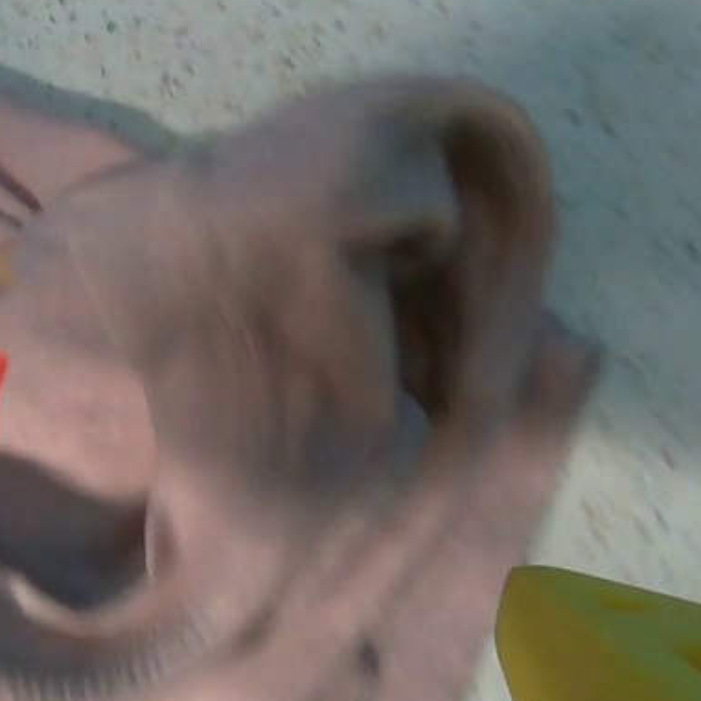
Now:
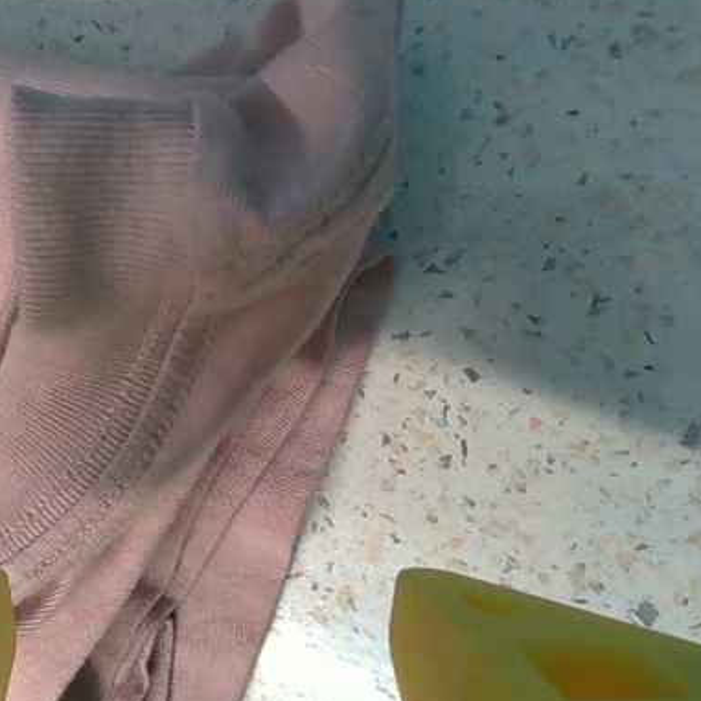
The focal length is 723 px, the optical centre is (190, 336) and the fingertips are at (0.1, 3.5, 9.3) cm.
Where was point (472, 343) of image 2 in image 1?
[666, 427]
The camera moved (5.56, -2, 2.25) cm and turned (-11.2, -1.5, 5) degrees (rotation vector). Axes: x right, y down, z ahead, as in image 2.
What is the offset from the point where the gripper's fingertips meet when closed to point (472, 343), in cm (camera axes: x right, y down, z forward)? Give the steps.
In image 1: (666, 427)
Lens distortion: small
Corrected for the turn = (666, 427) rotated by (11.2, 1.5, -5) degrees = (694, 242)
Shift in x = 694 - 472 = 222 px
Pixels from centre = 694 - 190 = 504 px
Depth = (focal length × move right - pixels from centre × move ahead) / shift = (723 × 5.56 - 504 × 2.25) / 222 = (4019.88 - 1134) / 222 = 2885.88 / 222 = 13.0 cm
Right of the camera = (x - centre x) × depth / focal length = (472 - 190) × 13.0 / 723 = 5.1 cm
Down from the camera = (y - centre y) × depth / focal length = (343 - 336) × 13.0 / 723 = 0.1 cm
Offset = (right, down, depth) - fingertips = (5.1, 0.1, 13.0) - (0.1, 3.5, 9.3) = (5.0, -3.4, 3.7) cm
If I closed now, would that point be between the fingertips? no
